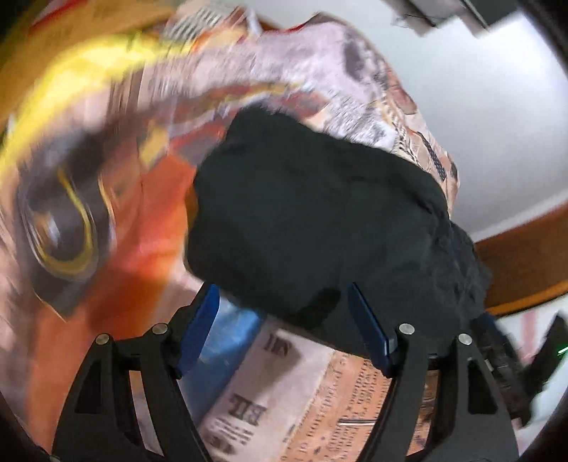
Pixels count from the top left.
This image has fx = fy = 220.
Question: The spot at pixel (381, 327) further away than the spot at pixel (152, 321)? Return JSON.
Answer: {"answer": false}

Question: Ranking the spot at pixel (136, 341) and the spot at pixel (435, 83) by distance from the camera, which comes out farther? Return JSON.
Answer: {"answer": "spot at pixel (435, 83)"}

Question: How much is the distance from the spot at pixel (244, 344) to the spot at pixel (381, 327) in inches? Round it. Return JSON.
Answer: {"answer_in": 4}

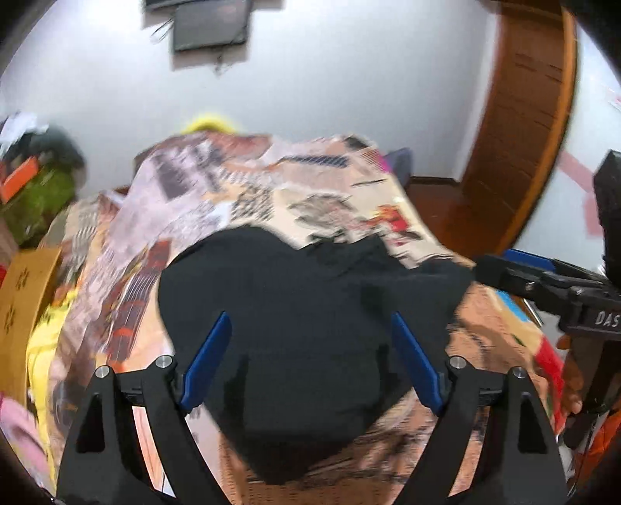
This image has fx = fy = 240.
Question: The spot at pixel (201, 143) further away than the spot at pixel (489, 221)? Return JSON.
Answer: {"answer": false}

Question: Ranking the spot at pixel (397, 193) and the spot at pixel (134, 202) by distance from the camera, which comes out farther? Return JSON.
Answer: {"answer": "spot at pixel (397, 193)"}

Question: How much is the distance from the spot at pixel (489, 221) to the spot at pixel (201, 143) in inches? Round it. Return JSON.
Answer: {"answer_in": 82}

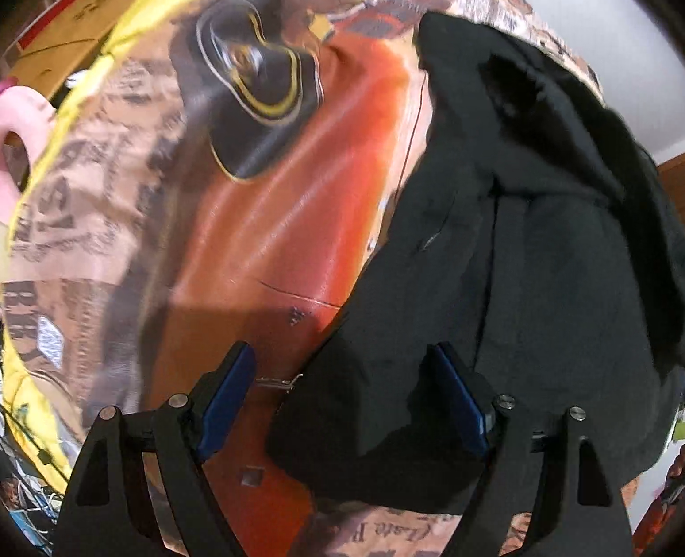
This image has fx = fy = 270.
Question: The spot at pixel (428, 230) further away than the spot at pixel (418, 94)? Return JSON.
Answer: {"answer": false}

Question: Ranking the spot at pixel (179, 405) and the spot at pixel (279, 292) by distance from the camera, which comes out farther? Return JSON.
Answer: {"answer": "spot at pixel (279, 292)"}

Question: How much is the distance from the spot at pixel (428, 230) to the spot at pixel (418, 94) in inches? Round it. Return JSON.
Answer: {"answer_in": 4}

